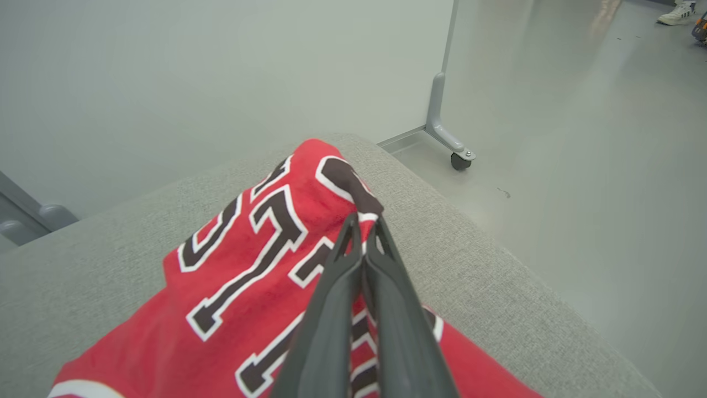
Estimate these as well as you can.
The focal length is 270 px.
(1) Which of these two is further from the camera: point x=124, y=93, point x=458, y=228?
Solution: point x=124, y=93
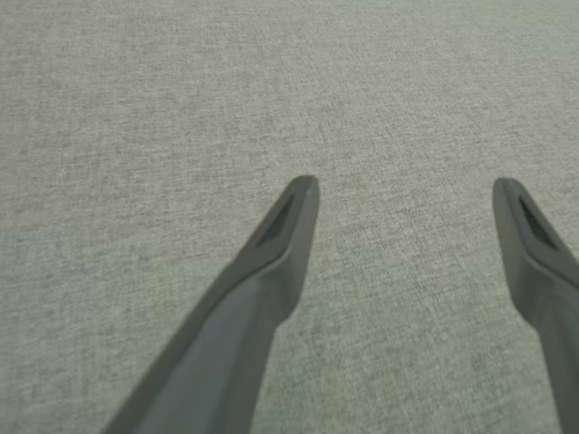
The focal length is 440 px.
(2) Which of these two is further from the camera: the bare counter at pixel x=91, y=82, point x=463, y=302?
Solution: bare counter at pixel x=91, y=82
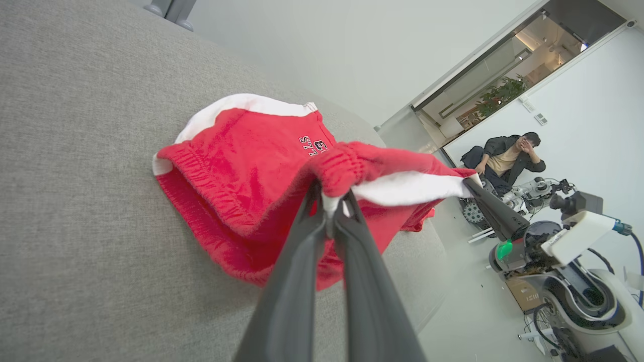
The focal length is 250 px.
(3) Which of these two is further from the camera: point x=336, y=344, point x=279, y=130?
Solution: point x=279, y=130
